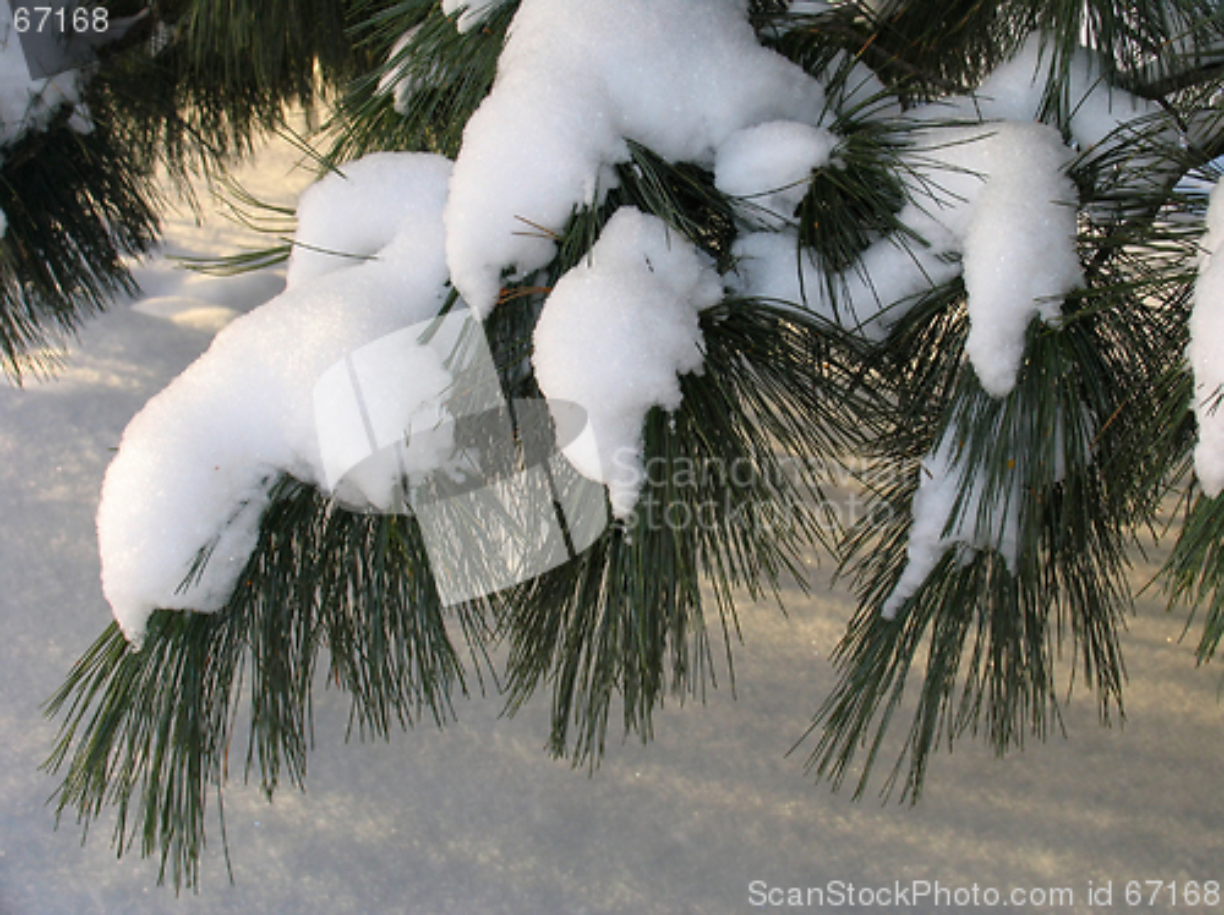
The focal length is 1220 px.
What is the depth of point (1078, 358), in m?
0.508
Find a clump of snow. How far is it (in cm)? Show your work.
Location: (260, 404)
Edge pixels: (113, 610), (441, 160)
Size in pixels = √((441 - 113)² + (610 - 160)²) = 557 px
Real size ≈ 24.0 cm
Depth = focal length × real size / size in pixels = 1220 × 24.0 / 557 = 52.6 cm
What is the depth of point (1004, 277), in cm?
49.5
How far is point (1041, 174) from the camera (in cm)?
50.0
